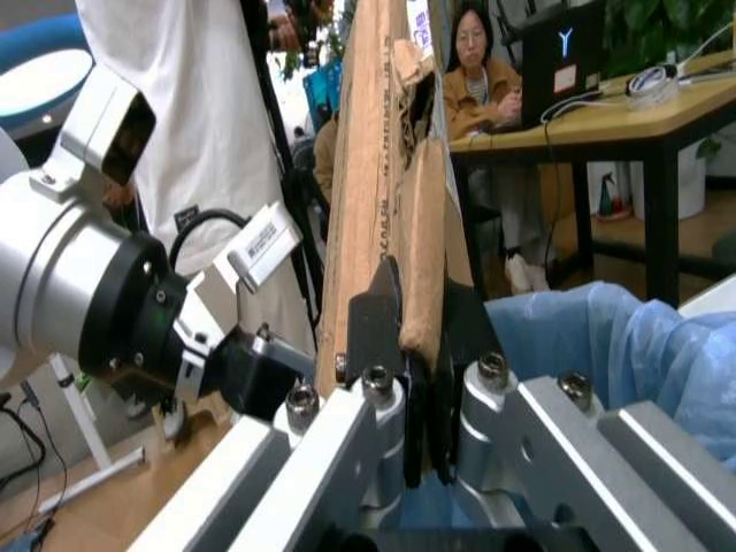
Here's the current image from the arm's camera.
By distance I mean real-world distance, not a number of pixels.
Next, the distance between the spot at pixel 219,74 and the spot at pixel 366,145.
Answer:
71.2 cm.
Distance of the spot at pixel 621,206 relative to the spot at pixel 138,75?
Answer:
276.7 cm.
Tell me which of the spot at pixel 667,262 and the spot at pixel 219,74 is more distant from the lens.
Answer:
The spot at pixel 667,262.
Of the spot at pixel 573,39 and the spot at pixel 366,145, which lies nearer to the camera?
Answer:
The spot at pixel 366,145.
Tell me if the spot at pixel 621,206 is farther away than the spot at pixel 138,75.
Answer:
Yes.
Distance from the spot at pixel 202,129 to the spot at pixel 573,39?
Answer:
124.2 cm.
Tell me how far into the scene the spot at pixel 202,129 sits, measured from the camera.
Answer:
74.6 cm.
